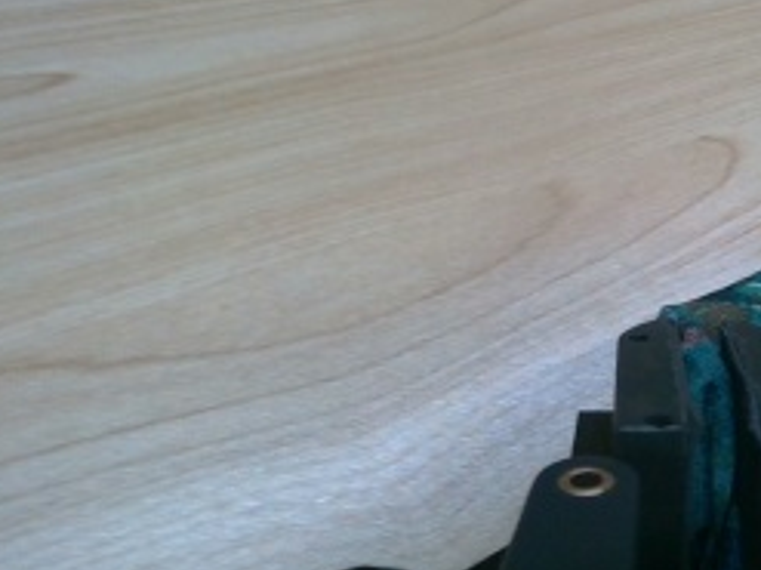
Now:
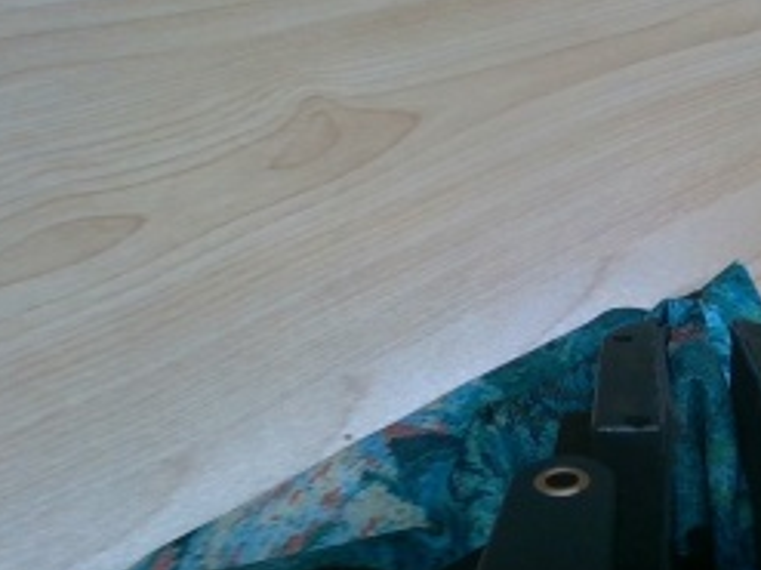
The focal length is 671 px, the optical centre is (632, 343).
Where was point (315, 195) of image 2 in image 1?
out of view
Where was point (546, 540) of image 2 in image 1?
on the gripper
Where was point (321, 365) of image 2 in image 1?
out of view
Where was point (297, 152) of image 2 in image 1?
out of view
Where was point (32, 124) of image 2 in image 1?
out of view
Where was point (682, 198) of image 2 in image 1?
out of view
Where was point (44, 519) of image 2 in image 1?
out of view
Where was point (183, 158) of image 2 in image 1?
out of view
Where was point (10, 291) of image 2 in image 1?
out of view
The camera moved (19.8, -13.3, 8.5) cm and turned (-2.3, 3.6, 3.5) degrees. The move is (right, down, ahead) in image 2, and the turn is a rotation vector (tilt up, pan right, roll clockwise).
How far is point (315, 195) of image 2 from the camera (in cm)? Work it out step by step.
In image 1: out of view, so can't triangulate
Estimated depth ≈ 15.7 cm
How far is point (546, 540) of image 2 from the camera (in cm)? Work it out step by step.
In image 1: it moves with the camera, so can't triangulate
Estimated depth ≈ 6.1 cm
